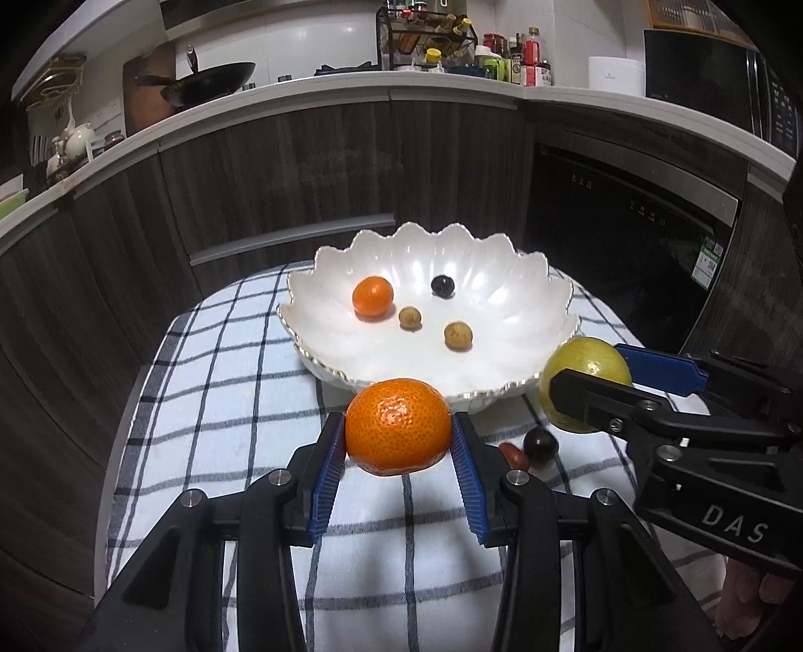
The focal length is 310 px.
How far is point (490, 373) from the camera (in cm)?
26.9
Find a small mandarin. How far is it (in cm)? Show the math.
Position in the image: (373, 296)
Endpoints: (370, 317), (375, 276)
Span in pixels = sqrt((375 - 370)^2 + (317 - 276)^2) = 41 px
Physical span: about 4.4 cm
Depth = focal length * physical span / span in pixels = 310 * 4.4 / 41 = 33.3 cm
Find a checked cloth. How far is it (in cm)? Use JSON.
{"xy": [216, 391], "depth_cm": 26.6}
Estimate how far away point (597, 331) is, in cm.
30.8
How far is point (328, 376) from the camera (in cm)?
21.3
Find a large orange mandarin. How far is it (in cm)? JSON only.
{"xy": [398, 432], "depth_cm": 10.4}
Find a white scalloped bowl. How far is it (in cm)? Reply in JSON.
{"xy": [542, 306], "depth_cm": 29.2}
